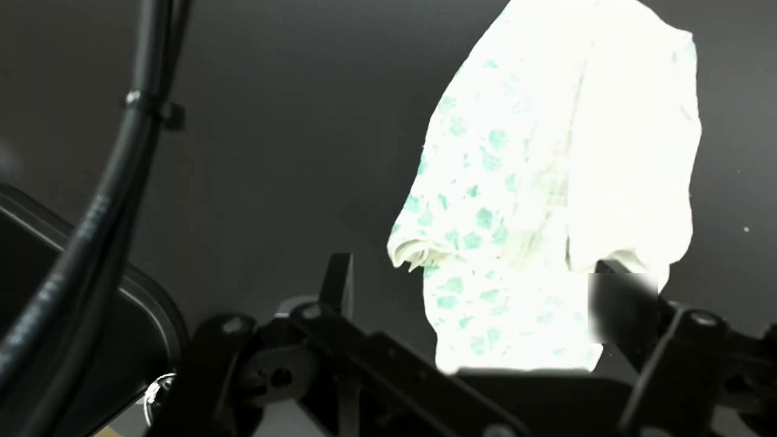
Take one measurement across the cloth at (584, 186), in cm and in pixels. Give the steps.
Physical size ≈ 16.7 cm
Endpoints: (412, 186), (688, 186)
Size in pixels = 688 − 412 = 276 px
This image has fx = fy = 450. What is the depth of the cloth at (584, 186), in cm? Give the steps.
Distance from the camera = focal length × physical size ÷ size in pixels = 450 × 16.7 ÷ 276 = 27.2 cm
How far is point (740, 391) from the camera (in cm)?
11.3
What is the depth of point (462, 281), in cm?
29.9
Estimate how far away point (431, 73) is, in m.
0.29
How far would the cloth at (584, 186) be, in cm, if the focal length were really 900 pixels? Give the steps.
Distance from the camera = focal length × physical size ÷ size in pixels = 900 × 16.7 ÷ 276 = 54.5 cm
